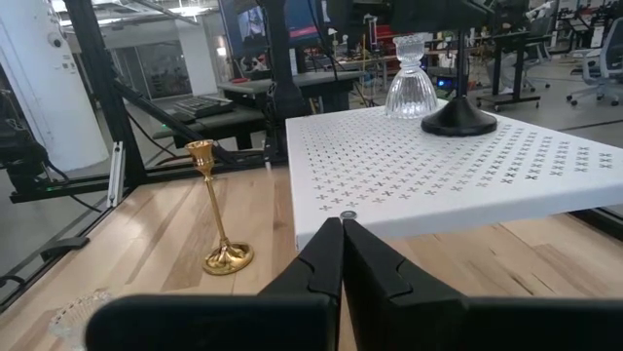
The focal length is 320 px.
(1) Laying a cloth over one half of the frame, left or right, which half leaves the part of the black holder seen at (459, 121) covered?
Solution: Right
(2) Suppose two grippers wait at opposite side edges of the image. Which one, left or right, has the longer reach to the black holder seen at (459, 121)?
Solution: Left
